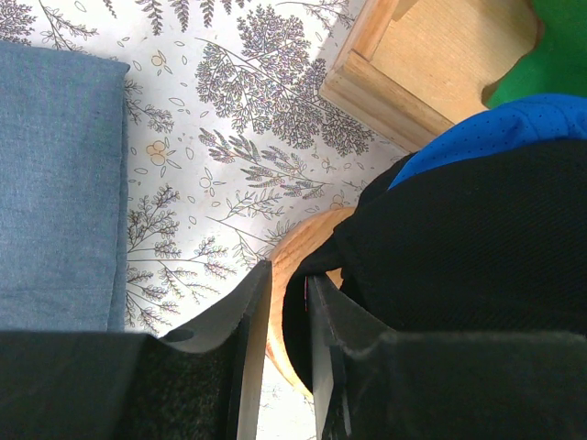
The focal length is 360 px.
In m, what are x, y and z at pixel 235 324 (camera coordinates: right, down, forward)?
(-0.014, 0.023, 0.082)

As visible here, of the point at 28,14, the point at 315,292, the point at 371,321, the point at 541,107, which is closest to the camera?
the point at 371,321

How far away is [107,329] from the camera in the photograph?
0.219 m

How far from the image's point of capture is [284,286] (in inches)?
10.29

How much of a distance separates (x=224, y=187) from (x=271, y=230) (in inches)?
1.91

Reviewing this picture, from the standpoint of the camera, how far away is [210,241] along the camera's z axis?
265 millimetres

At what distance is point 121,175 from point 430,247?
19.7 centimetres

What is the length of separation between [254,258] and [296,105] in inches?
4.96

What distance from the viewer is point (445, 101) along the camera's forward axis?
0.321m

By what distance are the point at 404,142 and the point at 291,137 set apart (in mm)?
96

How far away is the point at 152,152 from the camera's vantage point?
254 millimetres

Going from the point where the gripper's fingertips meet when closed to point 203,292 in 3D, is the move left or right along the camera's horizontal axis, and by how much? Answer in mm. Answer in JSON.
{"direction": "left", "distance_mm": 65}

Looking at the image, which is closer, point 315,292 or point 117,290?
point 315,292

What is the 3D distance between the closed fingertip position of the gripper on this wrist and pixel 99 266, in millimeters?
139

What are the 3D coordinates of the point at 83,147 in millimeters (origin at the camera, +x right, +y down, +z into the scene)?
(-130, -48, 216)

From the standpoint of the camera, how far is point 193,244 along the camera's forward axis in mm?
261

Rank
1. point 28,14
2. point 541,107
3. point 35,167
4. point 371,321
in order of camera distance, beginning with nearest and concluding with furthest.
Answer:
point 371,321 → point 541,107 → point 35,167 → point 28,14

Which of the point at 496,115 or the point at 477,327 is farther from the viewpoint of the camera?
the point at 496,115

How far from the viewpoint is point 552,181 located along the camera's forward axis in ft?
0.396

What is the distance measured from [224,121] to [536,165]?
0.209 m

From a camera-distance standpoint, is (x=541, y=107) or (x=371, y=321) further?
(x=541, y=107)

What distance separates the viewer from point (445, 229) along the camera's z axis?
0.415 ft

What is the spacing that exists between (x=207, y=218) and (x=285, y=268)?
0.225ft

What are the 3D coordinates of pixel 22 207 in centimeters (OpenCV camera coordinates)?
(-16.1, -1.0, 20.7)

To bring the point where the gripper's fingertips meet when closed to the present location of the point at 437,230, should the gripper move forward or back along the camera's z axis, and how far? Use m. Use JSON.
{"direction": "back", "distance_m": 0.022}

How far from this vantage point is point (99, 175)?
8.66 inches

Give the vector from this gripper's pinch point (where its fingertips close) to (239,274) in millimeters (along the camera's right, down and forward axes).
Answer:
(-39, 19, 122)
